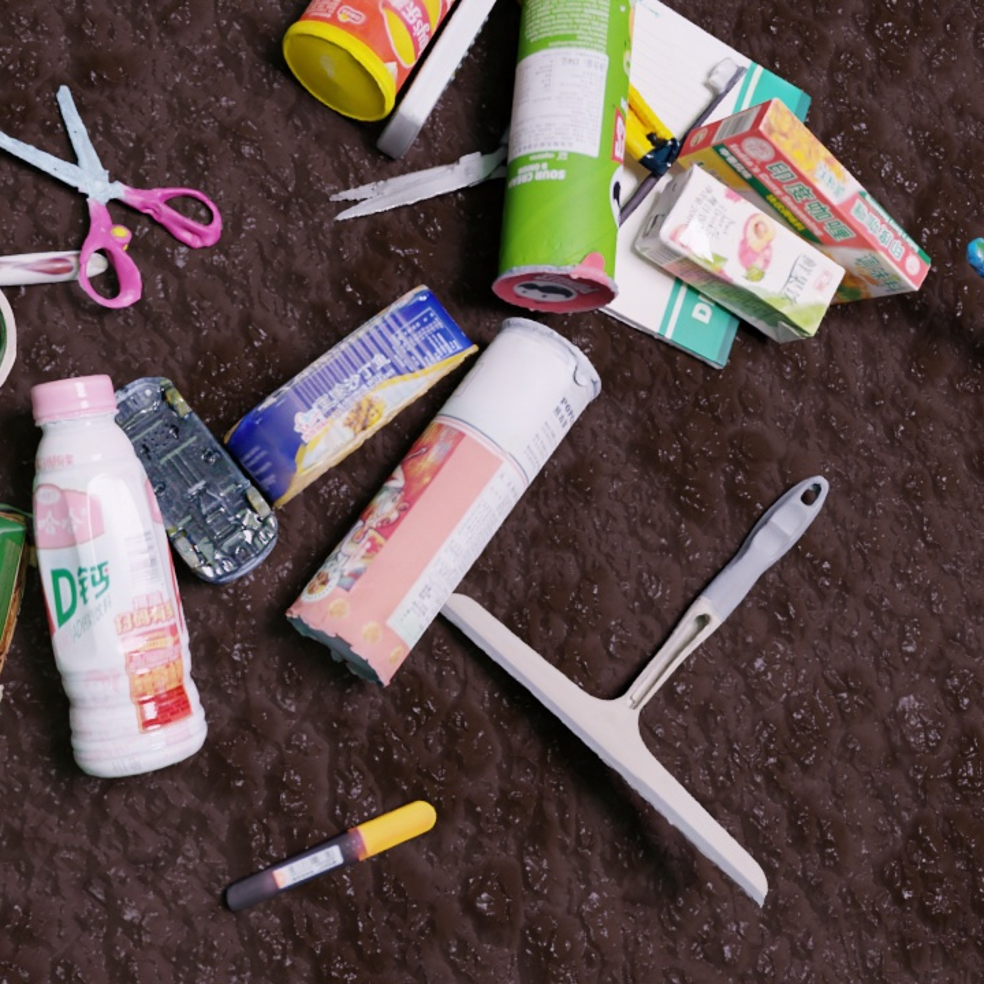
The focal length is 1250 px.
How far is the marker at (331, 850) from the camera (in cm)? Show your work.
Opposite edges: (223, 900), (435, 810)
Real size parallel to the image plane ≈ 12.8 cm
Size in pixels = sqrt((435 - 223)^2 + (900 - 810)^2) = 230 px
Distance = focal length * real size / size in pixels = 1250 * 12.8 / 230 = 69.6 cm
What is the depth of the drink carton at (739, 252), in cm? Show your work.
Opposite edges: (656, 202), (827, 310)
Real size parallel to the image plane ≈ 12.7 cm
Size in pixels = sqrt((827 - 656)^2 + (310 - 202)^2) = 202 px
Distance = focal length * real size / size in pixels = 1250 * 12.7 / 202 = 78.6 cm
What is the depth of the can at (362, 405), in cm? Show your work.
Opposite edges: (248, 474), (447, 315)
Real size parallel to the image plane ≈ 14.1 cm
Size in pixels = sqrt((447 - 248)^2 + (474 - 315)^2) = 255 px
Distance = focal length * real size / size in pixels = 1250 * 14.1 / 255 = 69.1 cm
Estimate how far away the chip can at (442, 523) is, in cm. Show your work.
Opposite edges: (568, 340), (332, 654)
Real size parallel to the image plane ≈ 22.1 cm
Size in pixels = sqrt((568 - 332)^2 + (654 - 340)^2) = 393 px
Distance = focal length * real size / size in pixels = 1250 * 22.1 / 393 = 70.3 cm
